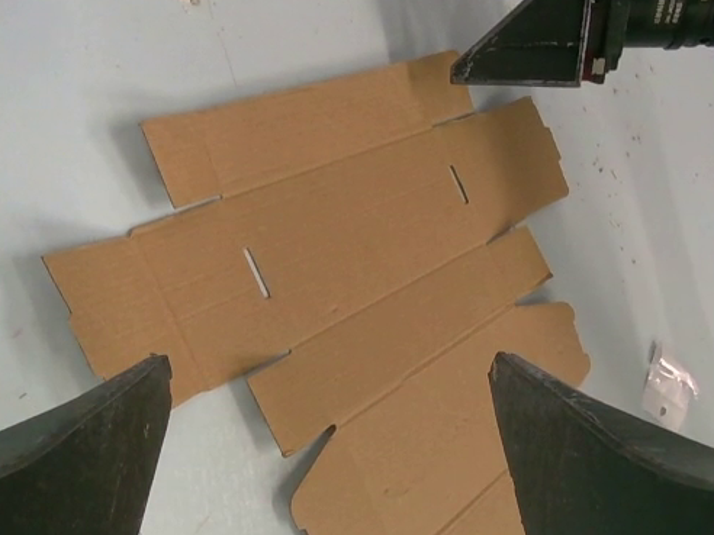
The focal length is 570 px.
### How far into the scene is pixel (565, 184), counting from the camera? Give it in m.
0.476 metres

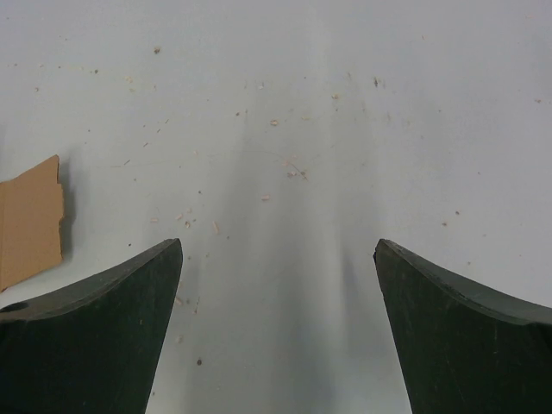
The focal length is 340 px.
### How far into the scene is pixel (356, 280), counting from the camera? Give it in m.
0.210 metres

